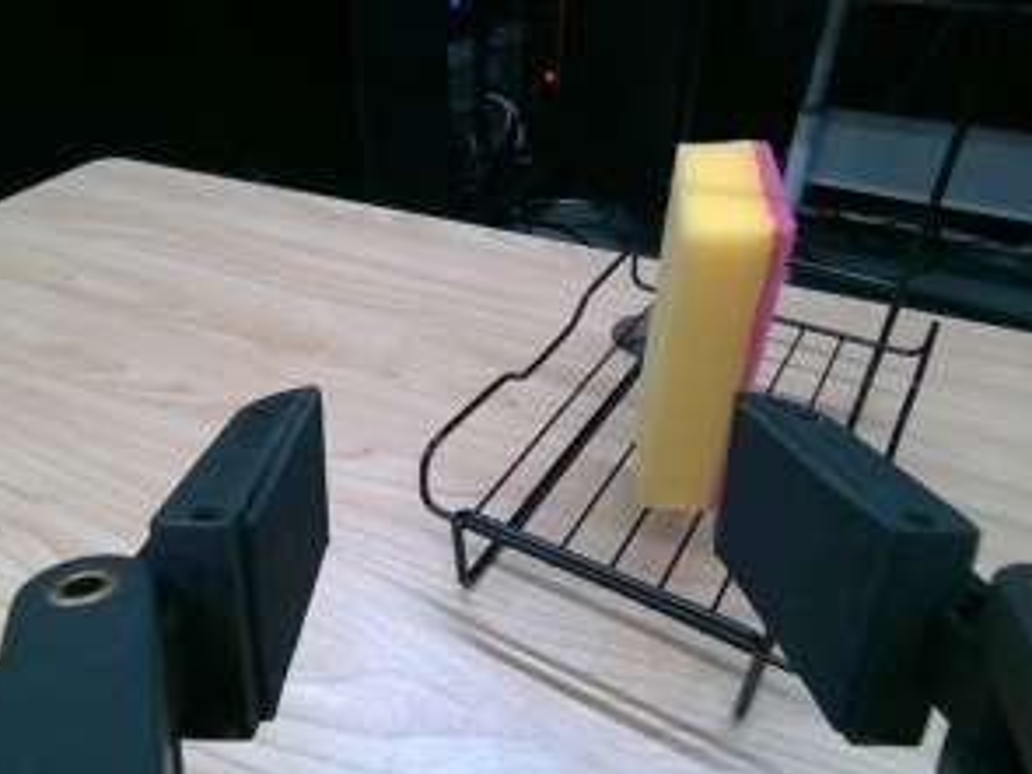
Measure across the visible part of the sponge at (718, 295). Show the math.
True span ≈ 12.4 cm
Edge pixels: (684, 508), (743, 142)
Span in pixels = √((743 - 684)² + (508 - 142)²) = 371 px
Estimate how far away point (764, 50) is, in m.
1.695
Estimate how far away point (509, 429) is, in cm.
36.7
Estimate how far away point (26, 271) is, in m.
0.524
